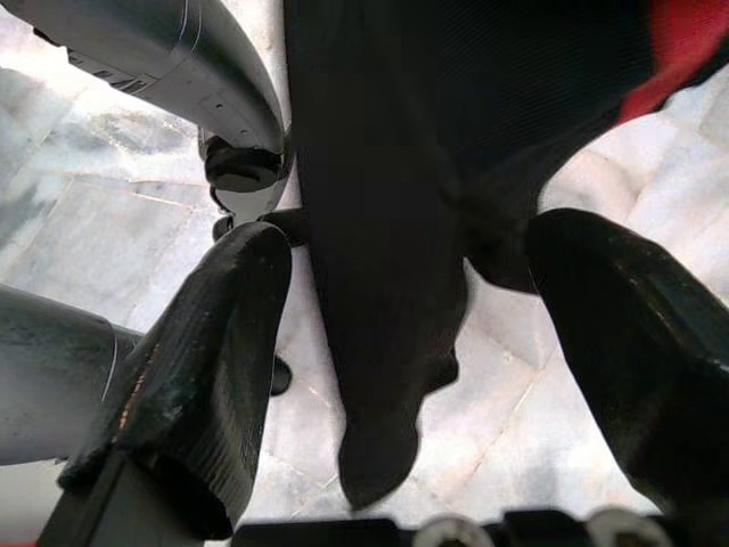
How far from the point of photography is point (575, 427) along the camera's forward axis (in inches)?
29.16

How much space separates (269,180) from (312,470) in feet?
1.57

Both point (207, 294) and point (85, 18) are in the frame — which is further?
point (85, 18)

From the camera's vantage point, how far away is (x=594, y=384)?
0.08 metres

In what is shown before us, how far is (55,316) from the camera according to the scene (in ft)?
0.85

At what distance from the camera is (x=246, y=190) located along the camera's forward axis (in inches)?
20.70

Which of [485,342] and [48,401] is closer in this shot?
[48,401]

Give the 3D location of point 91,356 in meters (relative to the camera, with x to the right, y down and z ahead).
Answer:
(-0.158, 0.052, 0.264)

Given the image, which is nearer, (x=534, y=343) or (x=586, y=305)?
(x=586, y=305)

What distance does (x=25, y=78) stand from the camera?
2.949 ft

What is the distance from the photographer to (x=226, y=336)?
0.206 ft

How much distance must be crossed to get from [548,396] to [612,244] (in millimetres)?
760

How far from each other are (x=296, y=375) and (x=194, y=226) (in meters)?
0.33

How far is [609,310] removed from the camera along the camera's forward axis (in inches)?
2.86

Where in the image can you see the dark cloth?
(387, 229)

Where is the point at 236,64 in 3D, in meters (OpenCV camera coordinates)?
(-0.102, -0.162, 0.366)

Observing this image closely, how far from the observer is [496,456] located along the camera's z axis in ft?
2.42
